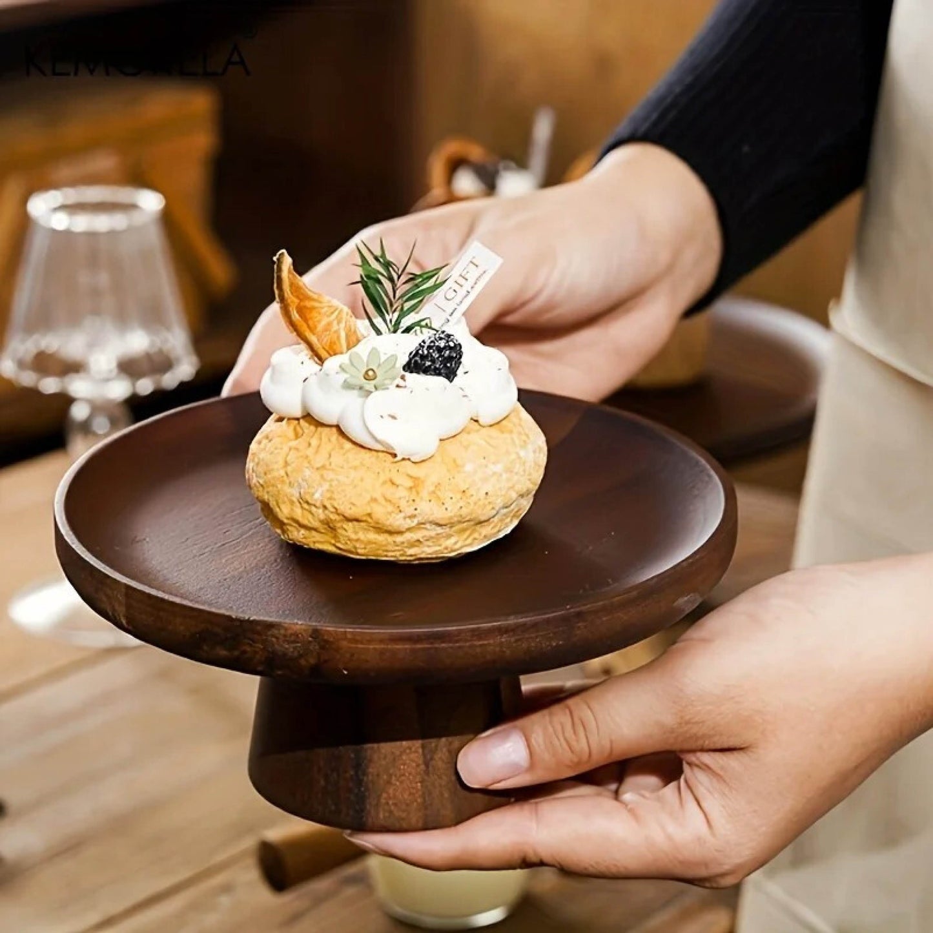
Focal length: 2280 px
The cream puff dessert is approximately 8.4cm in width.
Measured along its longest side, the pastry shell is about 8.4cm.
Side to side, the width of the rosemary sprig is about 2.8cm.
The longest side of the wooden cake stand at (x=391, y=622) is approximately 18.4cm.
